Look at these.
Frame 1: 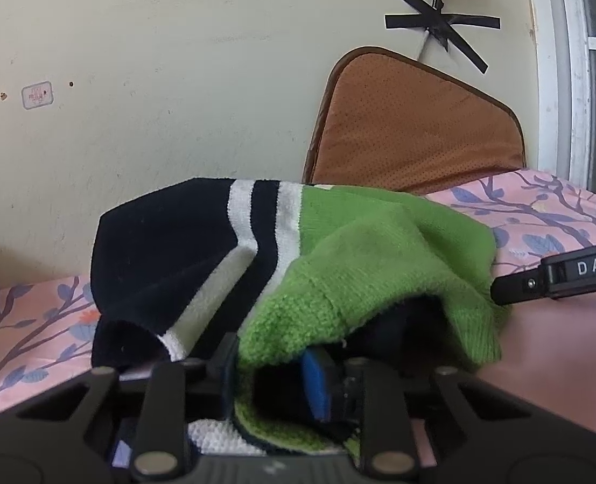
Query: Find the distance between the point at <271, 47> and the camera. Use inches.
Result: 16.2 inches
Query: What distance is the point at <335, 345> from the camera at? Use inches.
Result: 5.4 inches
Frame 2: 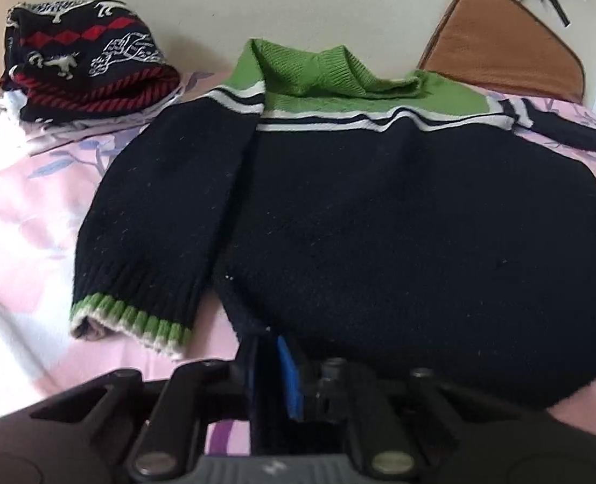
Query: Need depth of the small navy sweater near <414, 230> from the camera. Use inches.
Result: 9.8 inches
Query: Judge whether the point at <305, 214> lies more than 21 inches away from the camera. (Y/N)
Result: N
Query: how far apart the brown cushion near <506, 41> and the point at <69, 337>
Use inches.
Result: 29.1 inches
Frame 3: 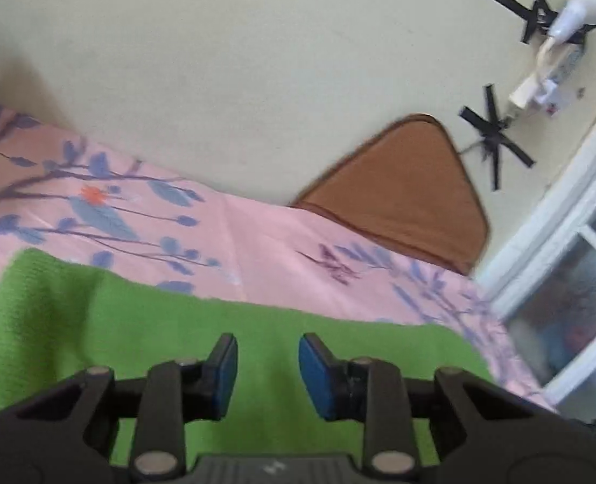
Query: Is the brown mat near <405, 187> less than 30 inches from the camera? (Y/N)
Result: Y
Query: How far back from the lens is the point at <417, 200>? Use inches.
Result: 22.3 inches
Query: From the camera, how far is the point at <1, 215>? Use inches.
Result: 9.0 inches
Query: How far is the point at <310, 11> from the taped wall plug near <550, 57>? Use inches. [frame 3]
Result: 14.1 inches
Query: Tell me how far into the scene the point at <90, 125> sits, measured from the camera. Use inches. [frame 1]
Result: 14.3 inches
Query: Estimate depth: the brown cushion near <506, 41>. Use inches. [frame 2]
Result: 22.6 inches
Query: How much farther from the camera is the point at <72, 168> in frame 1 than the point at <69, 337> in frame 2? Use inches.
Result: 8.0 inches
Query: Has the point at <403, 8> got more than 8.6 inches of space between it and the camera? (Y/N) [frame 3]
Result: Y
